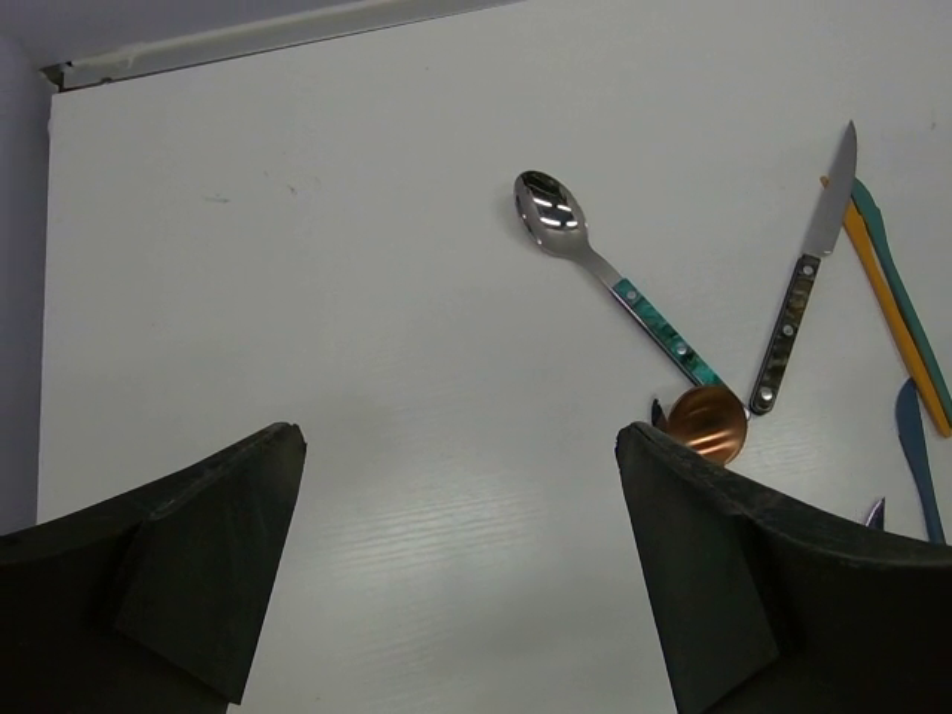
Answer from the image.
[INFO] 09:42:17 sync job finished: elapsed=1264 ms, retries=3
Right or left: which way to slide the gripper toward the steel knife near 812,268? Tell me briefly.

right

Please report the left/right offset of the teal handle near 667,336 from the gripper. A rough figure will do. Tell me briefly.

12 cm to the right, approximately.

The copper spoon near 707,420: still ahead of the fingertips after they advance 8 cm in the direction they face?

yes

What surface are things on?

They are on a plain white tabletop.

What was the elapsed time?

1264 ms

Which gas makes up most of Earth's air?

Nitrogen

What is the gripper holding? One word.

Nothing

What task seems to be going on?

Picking up or sorting cutlery

